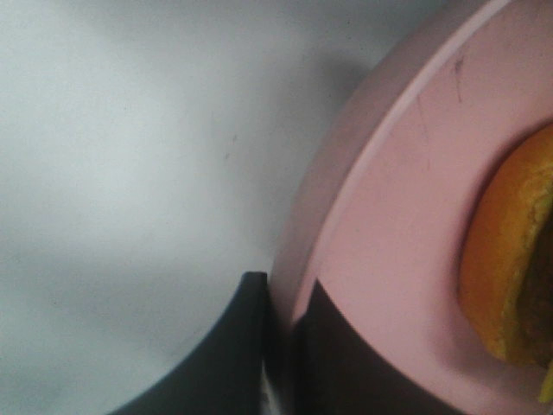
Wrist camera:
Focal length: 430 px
The spot at (350, 262) sits 0.117 m from the camera.
Checking the spot at (200, 162) against the spot at (32, 37), the one with less depth is the spot at (32, 37).
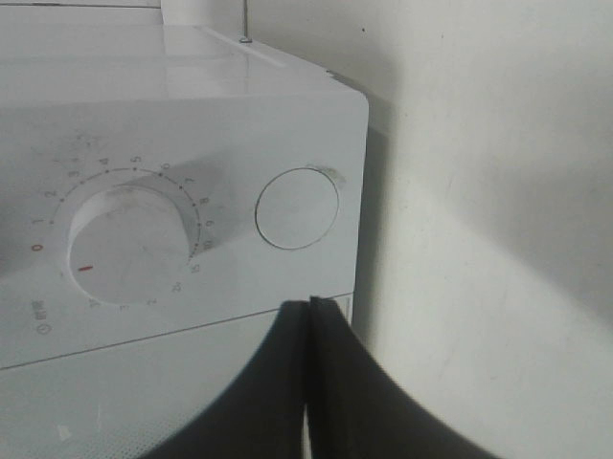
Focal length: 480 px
The spot at (14, 241) sits 0.160 m from the camera.
Checking the spot at (188, 147) against the spot at (254, 388), the one with less depth is the spot at (254, 388).
